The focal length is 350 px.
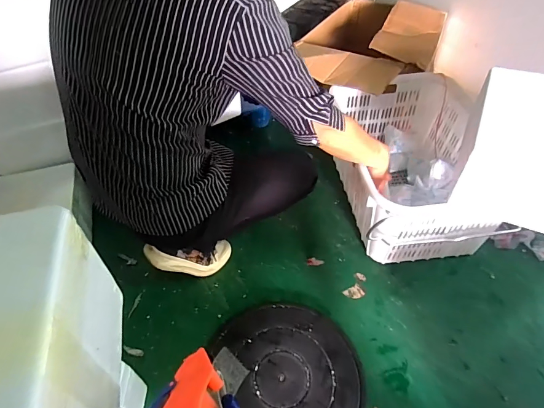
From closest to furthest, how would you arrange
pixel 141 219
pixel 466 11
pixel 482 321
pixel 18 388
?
pixel 18 388 < pixel 141 219 < pixel 482 321 < pixel 466 11

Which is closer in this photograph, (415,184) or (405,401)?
(405,401)

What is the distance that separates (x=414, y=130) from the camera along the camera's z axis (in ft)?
4.40

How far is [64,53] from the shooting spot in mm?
630

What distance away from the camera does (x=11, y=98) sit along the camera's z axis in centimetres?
104.0

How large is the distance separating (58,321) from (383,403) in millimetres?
795

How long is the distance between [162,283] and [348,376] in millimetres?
575

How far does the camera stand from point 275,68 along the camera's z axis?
0.64 meters

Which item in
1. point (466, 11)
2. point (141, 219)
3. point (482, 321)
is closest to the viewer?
point (141, 219)

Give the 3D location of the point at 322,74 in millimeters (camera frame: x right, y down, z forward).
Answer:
(178, -461, 1264)

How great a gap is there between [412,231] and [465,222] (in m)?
0.14

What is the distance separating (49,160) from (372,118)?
3.756ft

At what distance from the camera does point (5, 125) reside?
3.506 ft

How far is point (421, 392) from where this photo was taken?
84.6 cm

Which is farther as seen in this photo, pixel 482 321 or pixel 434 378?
pixel 482 321

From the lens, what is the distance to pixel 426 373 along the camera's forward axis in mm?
876

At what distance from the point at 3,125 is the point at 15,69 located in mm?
181

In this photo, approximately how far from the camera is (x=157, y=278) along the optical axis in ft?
3.48

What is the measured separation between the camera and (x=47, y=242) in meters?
0.29

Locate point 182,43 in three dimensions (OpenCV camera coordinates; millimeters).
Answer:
(-146, -261, 573)

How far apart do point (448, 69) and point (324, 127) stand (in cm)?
122.2

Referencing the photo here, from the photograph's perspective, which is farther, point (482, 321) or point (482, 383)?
point (482, 321)

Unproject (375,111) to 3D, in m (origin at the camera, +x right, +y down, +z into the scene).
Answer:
(0.373, -0.335, 1.300)
